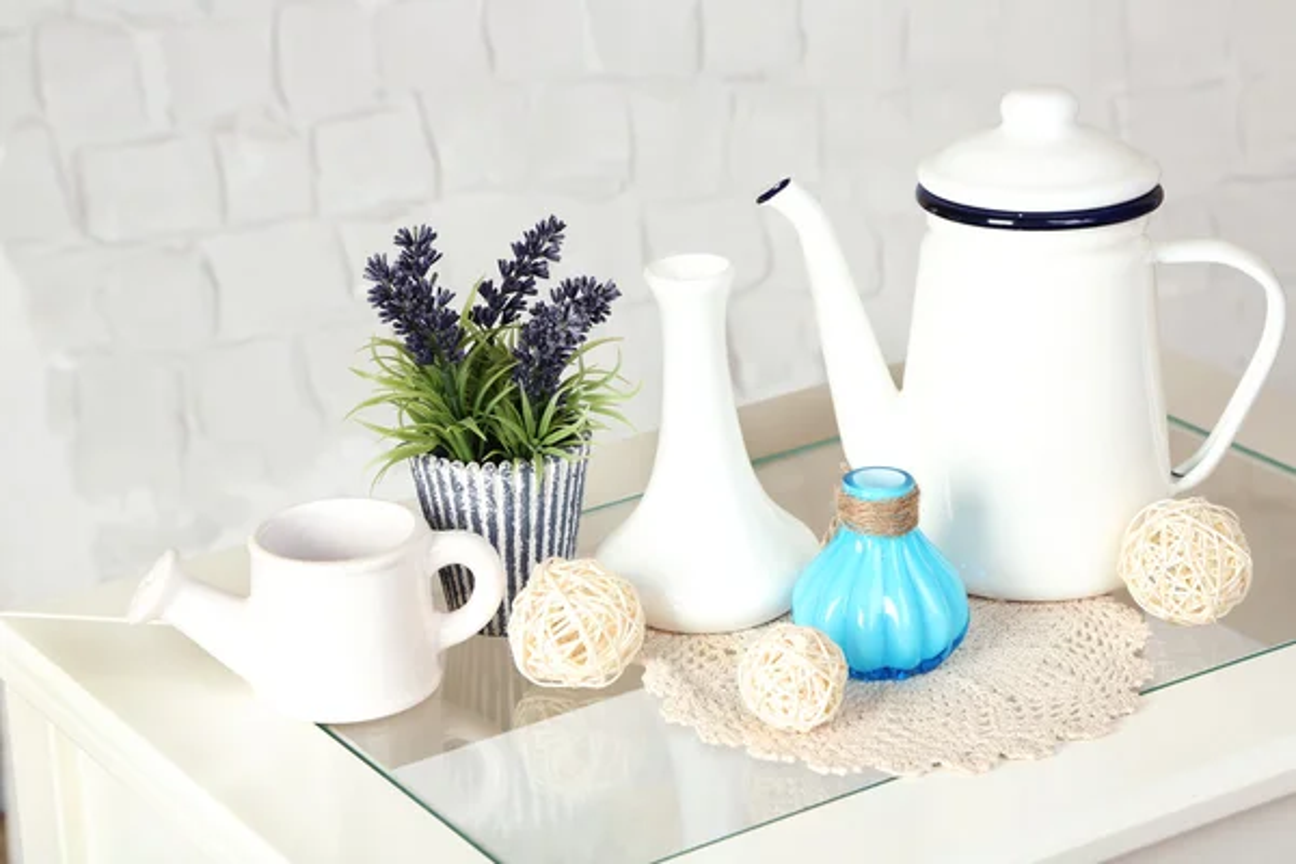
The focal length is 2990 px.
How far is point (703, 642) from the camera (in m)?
1.30
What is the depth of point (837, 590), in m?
1.26
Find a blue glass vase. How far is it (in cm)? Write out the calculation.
Pixel: (882, 582)
Endpoints: (860, 469), (901, 677)
Apparent size = sqrt((901 - 860)^2 + (677 - 469)^2) = 212 px
True size ≈ 8.9 cm
Distance from the camera = focal length * true size / apparent size = 2990 * 8.9 / 212 = 125.5 cm
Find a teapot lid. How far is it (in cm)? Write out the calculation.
Pixel: (1040, 171)
Endpoints: (919, 171), (1158, 171)
Apparent size = 1158 - 919 = 239 px
True size ≈ 10.3 cm
Distance from the camera = focal length * true size / apparent size = 2990 * 10.3 / 239 = 128.9 cm
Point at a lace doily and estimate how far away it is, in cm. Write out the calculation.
Pixel: (936, 707)
Endpoints: (664, 716), (1148, 672)
Apparent size = sqrt((1148 - 664)^2 + (716 - 672)^2) = 486 px
True size ≈ 20.3 cm
Distance from the camera = focal length * true size / apparent size = 2990 * 20.3 / 486 = 124.9 cm
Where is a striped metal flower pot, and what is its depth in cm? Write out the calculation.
Pixel: (504, 515)
Endpoints: (428, 523), (579, 508)
Apparent size = sqrt((579 - 428)^2 + (523 - 508)^2) = 152 px
True size ≈ 6.6 cm
Distance from the camera = focal length * true size / apparent size = 2990 * 6.6 / 152 = 129.8 cm
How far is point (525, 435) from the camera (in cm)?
129.4
